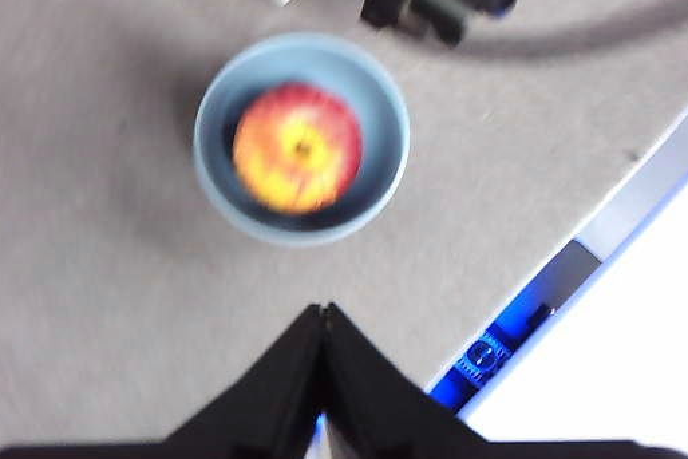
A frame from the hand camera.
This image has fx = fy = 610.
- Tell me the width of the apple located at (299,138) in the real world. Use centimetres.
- 7.2 centimetres
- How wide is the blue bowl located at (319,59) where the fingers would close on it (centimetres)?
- 12.0 centimetres
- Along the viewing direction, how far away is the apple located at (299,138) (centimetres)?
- 33.4 centimetres
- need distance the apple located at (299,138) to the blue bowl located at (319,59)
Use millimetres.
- 59 millimetres
